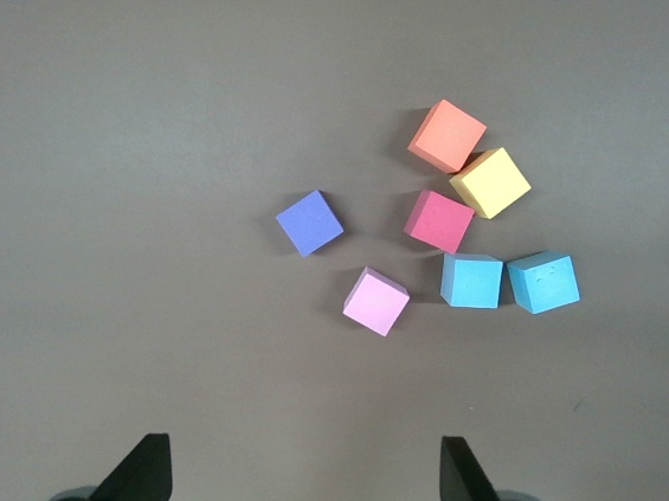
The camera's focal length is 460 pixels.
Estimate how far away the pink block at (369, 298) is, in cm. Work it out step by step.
Real span ≈ 6.8 cm
Endpoints: (352, 288), (398, 315)
Span in the image = sqrt((398 - 352)^2 + (315 - 288)^2) = 53 px
Distance from the camera = focal length * real span / span in the image = 460 * 6.8 / 53 = 59.0 cm
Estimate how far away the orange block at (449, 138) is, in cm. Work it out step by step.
Real span ≈ 6.6 cm
Endpoints: (423, 123), (471, 152)
Span in the image = sqrt((471 - 423)^2 + (152 - 123)^2) = 56 px
Distance from the camera = focal length * real span / span in the image = 460 * 6.6 / 56 = 54.2 cm
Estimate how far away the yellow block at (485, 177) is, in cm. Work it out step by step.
Real span ≈ 6.9 cm
Endpoints: (473, 161), (507, 207)
Span in the image = sqrt((507 - 473)^2 + (207 - 161)^2) = 57 px
Distance from the camera = focal length * real span / span in the image = 460 * 6.9 / 57 = 55.7 cm
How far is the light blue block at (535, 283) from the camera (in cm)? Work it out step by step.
Real span ≈ 7.4 cm
Endpoints: (514, 290), (573, 273)
Span in the image = sqrt((573 - 514)^2 + (290 - 273)^2) = 61 px
Distance from the camera = focal length * real span / span in the image = 460 * 7.4 / 61 = 55.8 cm
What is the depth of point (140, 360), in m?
0.663
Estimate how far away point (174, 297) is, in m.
0.642
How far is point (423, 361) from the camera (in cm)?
65.9
